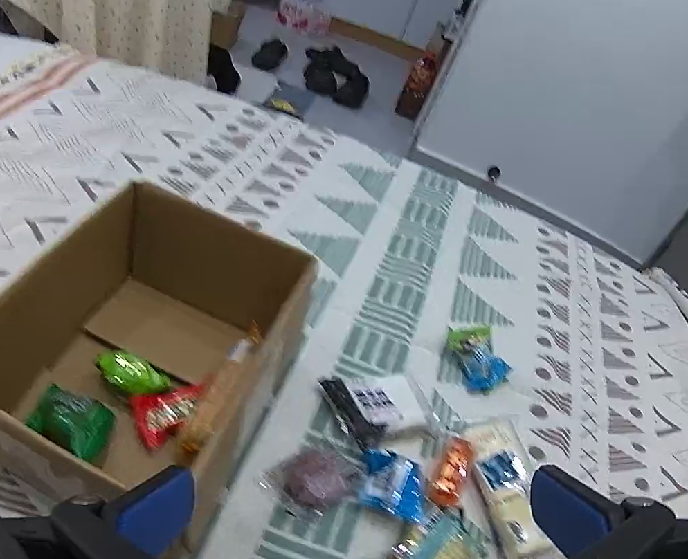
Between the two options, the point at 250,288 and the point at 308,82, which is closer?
the point at 250,288

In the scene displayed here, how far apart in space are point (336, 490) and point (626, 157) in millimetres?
1544

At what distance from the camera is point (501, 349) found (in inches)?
18.76

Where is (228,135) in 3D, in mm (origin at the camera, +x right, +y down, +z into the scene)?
(-150, -191, 645)

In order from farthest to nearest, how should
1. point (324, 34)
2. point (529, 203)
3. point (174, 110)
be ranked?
point (324, 34) > point (529, 203) > point (174, 110)

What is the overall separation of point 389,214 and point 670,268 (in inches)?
52.65

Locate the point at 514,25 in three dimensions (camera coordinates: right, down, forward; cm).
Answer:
(48.8, -76.7, 133.4)

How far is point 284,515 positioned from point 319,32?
2.551 metres

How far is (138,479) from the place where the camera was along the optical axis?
0.280 m

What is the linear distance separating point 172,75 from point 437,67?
1196 millimetres

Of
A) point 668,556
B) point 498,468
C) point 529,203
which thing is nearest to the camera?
point 668,556

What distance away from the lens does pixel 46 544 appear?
0.243ft

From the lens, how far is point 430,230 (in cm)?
59.7

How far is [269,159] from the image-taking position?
0.622 metres

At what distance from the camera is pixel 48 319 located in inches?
11.76

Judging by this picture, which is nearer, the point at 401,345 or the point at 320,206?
the point at 401,345

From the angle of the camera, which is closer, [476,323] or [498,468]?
[498,468]

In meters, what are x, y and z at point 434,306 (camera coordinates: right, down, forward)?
(0.088, 0.026, 0.496)

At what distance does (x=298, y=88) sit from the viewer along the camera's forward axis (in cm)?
186.7

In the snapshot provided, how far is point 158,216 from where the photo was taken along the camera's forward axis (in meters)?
0.358

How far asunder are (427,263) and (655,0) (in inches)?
50.07

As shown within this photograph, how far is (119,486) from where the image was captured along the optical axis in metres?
0.191

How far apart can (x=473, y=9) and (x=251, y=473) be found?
1571 mm
